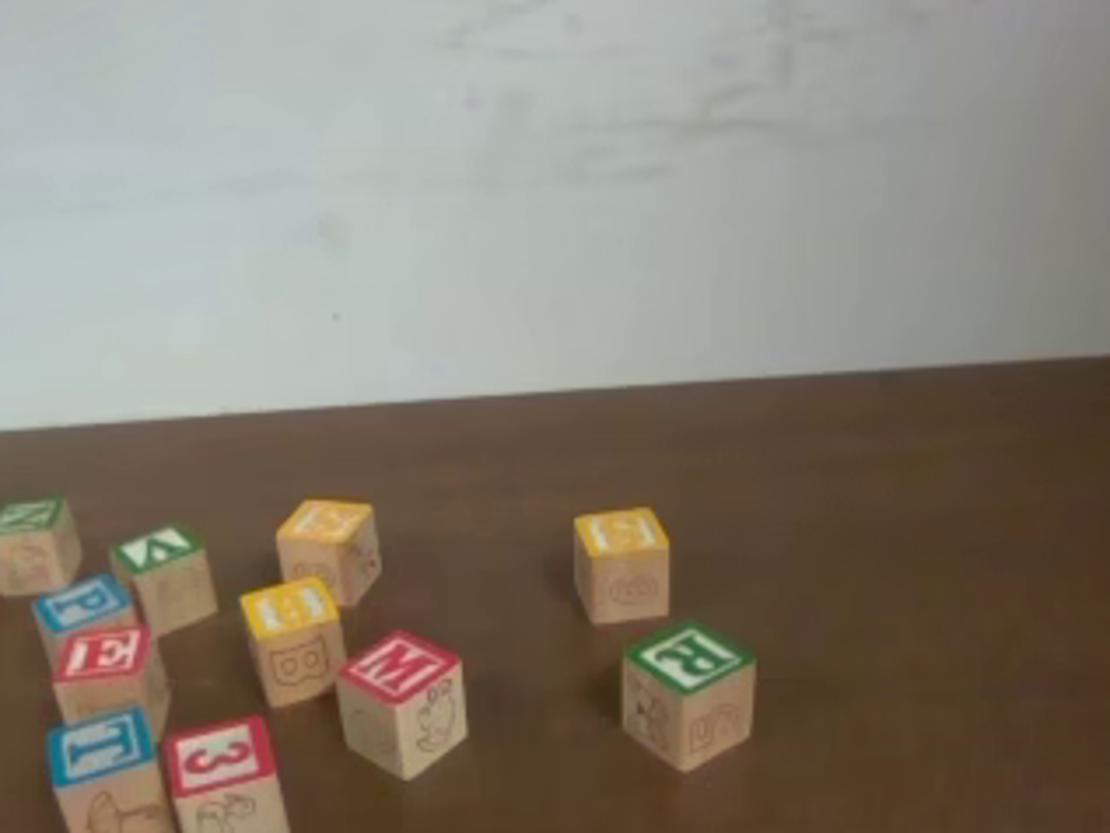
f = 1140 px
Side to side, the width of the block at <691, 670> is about 4 centimeters.
